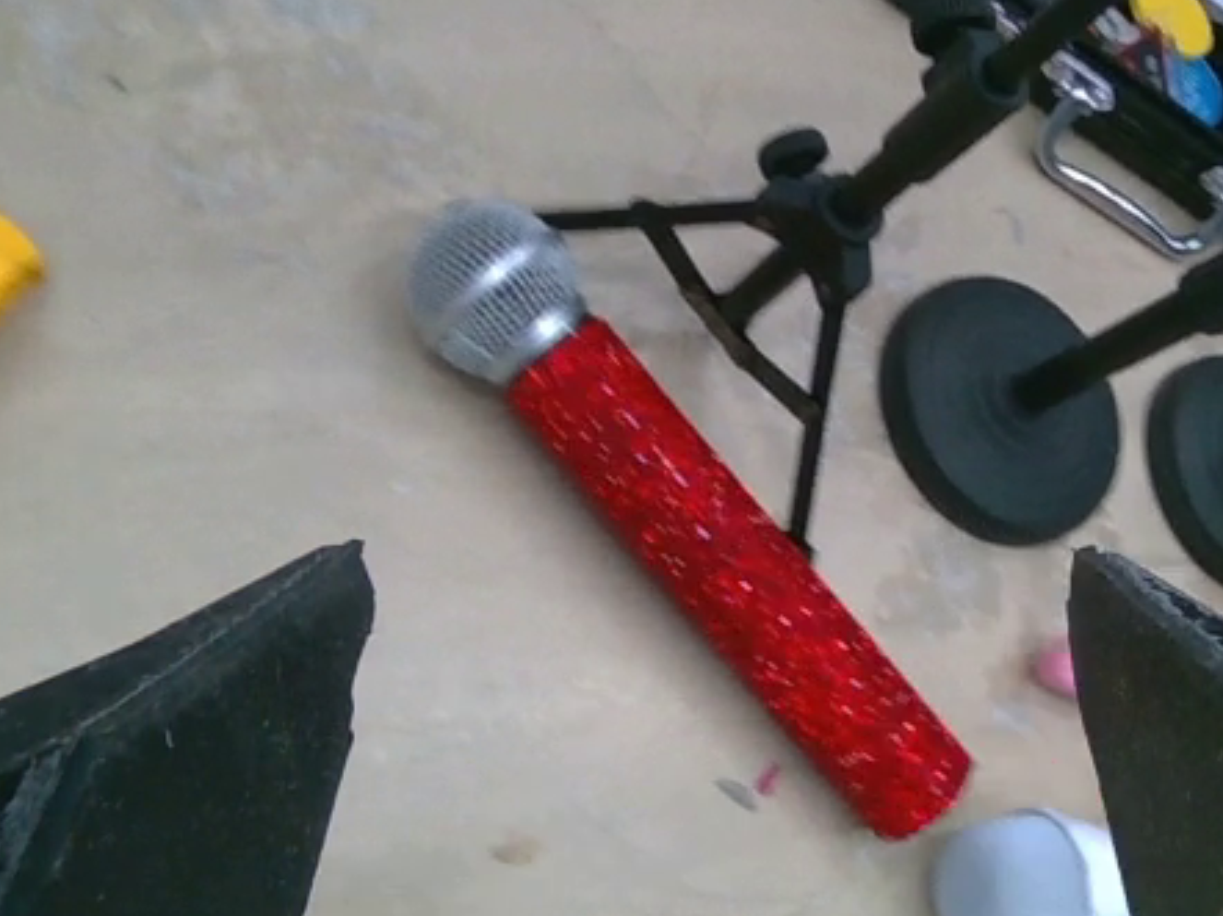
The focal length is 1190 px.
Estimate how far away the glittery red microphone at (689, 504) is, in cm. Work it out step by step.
Real span ≈ 22.9 cm
Opposite edges: (434, 226), (956, 795)
Span in the image = sqrt((956 - 434)^2 + (795 - 226)^2) = 772 px
Depth = focal length * real span / span in the image = 1190 * 22.9 / 772 = 35.3 cm
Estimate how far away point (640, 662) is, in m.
0.367
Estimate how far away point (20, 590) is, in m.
0.295
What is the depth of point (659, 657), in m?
0.370
